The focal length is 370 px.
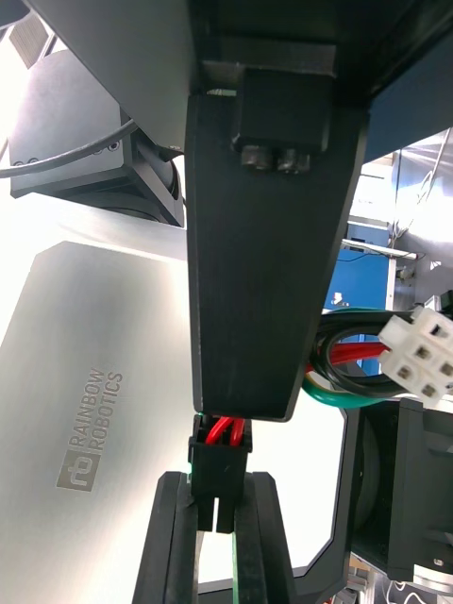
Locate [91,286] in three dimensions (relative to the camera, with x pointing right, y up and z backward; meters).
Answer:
(-0.067, 0.009, -0.191)

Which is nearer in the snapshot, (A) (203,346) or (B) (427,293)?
(A) (203,346)

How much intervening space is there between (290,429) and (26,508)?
14.6 cm

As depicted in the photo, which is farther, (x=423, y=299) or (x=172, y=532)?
(x=423, y=299)

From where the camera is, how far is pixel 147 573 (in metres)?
0.07

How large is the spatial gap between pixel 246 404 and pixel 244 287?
26mm

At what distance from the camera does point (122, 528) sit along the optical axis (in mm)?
176

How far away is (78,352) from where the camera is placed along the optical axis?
183 mm

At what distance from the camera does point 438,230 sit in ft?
7.18

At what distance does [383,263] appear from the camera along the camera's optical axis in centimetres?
244.5

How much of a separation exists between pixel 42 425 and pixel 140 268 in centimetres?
9.0

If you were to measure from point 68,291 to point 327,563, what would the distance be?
222 millimetres

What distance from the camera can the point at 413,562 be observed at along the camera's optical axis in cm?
27.4

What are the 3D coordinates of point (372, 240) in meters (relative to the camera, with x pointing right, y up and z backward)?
(1.163, 0.485, -2.847)

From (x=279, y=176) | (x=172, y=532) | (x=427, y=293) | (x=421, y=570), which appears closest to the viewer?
(x=279, y=176)

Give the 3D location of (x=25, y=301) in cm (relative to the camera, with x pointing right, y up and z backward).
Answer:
(-9.5, 0.1, -17.9)

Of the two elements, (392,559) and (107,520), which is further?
(392,559)

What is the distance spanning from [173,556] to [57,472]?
0.385ft

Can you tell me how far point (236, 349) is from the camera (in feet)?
0.24

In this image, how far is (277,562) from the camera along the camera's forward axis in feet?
0.25

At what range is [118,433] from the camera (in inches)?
7.18

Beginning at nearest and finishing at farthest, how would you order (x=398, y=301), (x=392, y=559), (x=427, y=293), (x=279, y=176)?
(x=279, y=176), (x=392, y=559), (x=427, y=293), (x=398, y=301)

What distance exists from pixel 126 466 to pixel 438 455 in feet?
0.85
